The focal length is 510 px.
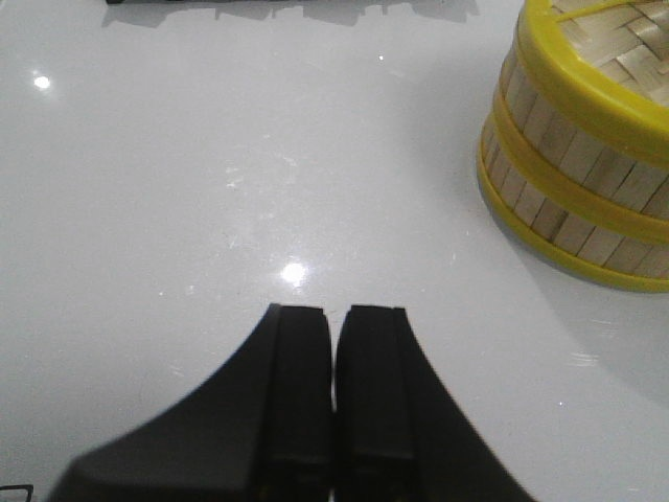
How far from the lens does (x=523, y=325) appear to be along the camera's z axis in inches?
13.55

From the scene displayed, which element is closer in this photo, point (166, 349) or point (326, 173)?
point (166, 349)

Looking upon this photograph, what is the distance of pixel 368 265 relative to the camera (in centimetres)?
37.4

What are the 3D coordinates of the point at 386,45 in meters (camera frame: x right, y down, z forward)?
(0.053, -0.188, 0.531)

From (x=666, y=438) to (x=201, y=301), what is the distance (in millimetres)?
301

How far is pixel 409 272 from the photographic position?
37.0cm

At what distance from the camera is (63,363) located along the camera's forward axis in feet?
1.086

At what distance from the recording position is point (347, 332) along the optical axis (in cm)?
10.5

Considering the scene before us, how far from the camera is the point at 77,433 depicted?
0.305 m

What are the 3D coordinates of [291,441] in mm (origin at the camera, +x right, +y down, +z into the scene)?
(-6, 31, 74)

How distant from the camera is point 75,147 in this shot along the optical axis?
44.7 centimetres

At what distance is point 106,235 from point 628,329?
1.233 feet

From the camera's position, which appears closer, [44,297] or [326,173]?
[44,297]

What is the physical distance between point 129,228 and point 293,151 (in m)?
0.147

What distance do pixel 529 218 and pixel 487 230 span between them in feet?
0.113

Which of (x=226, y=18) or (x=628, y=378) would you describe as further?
(x=226, y=18)

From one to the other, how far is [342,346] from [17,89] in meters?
0.518

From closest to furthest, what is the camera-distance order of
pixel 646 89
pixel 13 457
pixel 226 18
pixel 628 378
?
pixel 646 89
pixel 13 457
pixel 628 378
pixel 226 18

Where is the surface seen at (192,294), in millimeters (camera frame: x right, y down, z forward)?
(-100, 47, 360)

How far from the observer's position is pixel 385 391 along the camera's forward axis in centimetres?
8.6

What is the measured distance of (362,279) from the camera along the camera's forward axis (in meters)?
0.367

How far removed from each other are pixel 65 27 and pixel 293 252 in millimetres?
390

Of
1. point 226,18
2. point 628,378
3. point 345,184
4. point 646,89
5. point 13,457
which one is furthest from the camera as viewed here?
point 226,18
